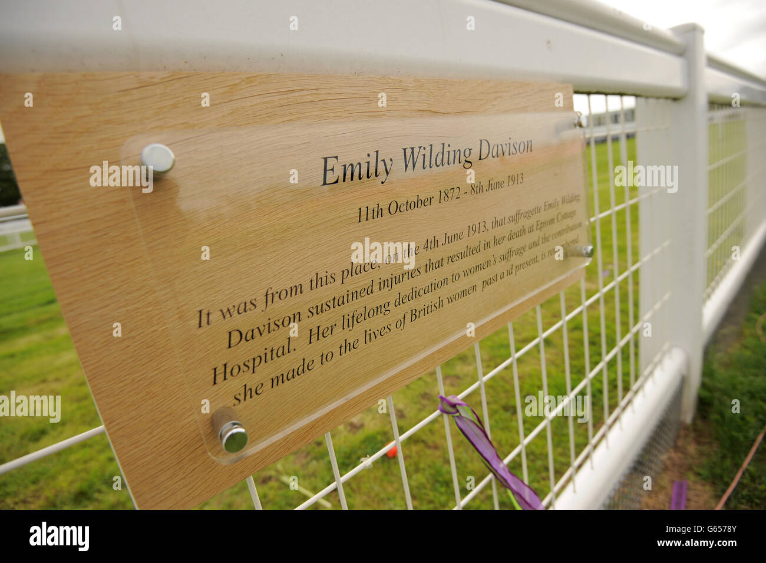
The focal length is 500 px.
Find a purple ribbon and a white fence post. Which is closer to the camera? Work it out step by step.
Purple ribbon: at (488, 450), depth: about 68.7 cm
White fence post: at (689, 214), depth: about 133.6 cm
Depths: 68.7 < 133.6
Closer: purple ribbon
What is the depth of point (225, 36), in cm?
51.3
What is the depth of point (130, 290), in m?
0.467
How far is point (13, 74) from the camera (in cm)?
42.9
